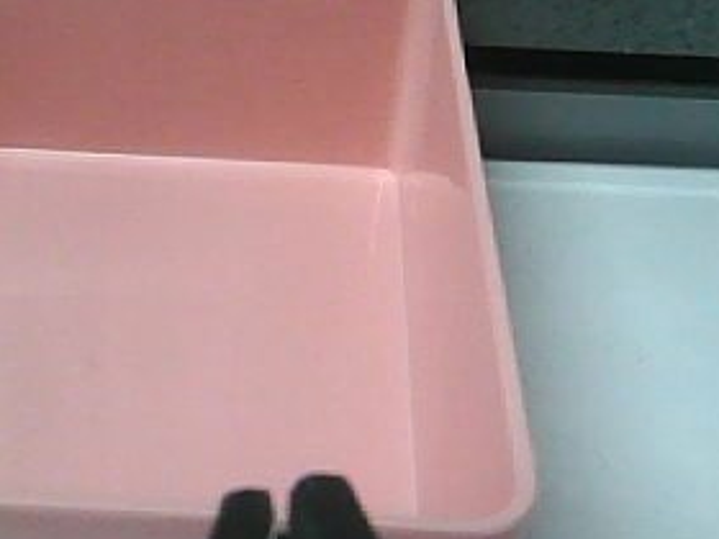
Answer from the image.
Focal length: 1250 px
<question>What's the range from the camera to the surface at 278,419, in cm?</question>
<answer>Roughly 39.3 centimeters</answer>
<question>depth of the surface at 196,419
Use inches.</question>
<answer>Roughly 15.4 inches</answer>
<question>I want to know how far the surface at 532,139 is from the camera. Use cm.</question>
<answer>Roughly 54.8 centimeters</answer>
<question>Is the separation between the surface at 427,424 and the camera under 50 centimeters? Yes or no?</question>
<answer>Yes</answer>
